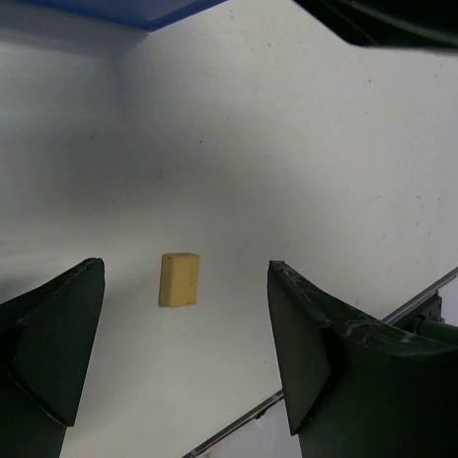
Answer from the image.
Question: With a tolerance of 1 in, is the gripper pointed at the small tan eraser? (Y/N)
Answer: N

